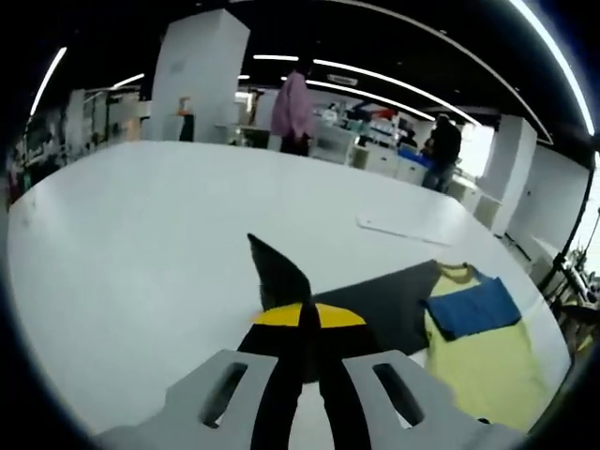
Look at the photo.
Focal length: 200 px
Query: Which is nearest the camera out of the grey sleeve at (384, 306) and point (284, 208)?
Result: The grey sleeve at (384, 306) is nearer.
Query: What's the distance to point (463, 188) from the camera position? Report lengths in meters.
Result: Around 2.194 m.
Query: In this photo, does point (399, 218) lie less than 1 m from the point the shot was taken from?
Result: Yes
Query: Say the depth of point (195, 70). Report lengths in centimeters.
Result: I'd estimate 171.5 cm.
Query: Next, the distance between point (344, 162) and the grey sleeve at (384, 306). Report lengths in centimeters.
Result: The distance is about 210.2 cm.
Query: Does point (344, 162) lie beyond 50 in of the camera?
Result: Yes
